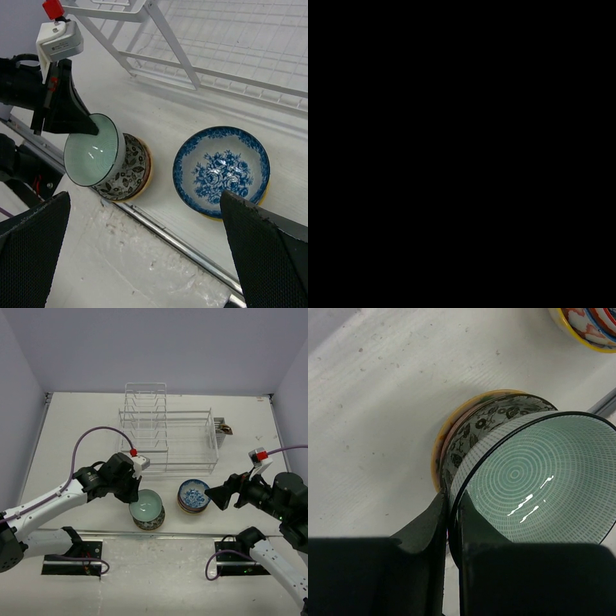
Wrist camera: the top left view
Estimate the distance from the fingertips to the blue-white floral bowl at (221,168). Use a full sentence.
The blue-white floral bowl at (221,168) is located 22.6 centimeters from the end effector's fingertips.
